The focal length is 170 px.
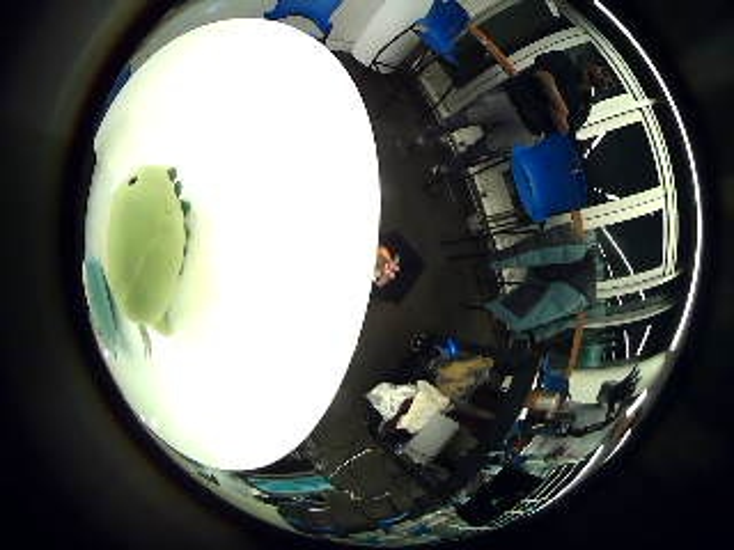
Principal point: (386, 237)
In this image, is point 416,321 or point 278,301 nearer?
point 278,301

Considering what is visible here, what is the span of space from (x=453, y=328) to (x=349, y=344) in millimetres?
1509

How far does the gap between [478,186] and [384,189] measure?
4.300 feet

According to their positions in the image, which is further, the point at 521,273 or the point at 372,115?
the point at 521,273

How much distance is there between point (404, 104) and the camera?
1629 millimetres

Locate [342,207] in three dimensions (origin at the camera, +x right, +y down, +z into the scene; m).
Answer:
(-0.062, -0.036, 0.219)

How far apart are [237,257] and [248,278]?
2.5cm

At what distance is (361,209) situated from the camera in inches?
9.17

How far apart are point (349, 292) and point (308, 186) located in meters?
0.142

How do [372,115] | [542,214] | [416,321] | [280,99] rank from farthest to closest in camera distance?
[372,115]
[416,321]
[542,214]
[280,99]

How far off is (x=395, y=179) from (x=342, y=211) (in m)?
1.185

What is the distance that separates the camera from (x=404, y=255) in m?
1.017

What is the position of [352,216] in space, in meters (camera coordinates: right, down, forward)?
(-0.050, -0.024, 0.224)

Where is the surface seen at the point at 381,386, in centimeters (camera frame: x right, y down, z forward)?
(-4.4, 85.0, 75.4)

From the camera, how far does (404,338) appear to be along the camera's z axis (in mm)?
1099

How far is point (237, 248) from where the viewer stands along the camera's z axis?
14.3 centimetres

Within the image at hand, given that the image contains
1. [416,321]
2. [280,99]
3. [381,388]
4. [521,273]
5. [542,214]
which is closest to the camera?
[280,99]

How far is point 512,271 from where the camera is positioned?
6.570ft

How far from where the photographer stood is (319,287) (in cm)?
18.6

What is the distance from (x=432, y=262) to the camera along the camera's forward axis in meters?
1.364

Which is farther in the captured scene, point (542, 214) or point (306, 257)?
point (542, 214)

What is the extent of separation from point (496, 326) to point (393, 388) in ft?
5.831

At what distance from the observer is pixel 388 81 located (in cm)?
156.9
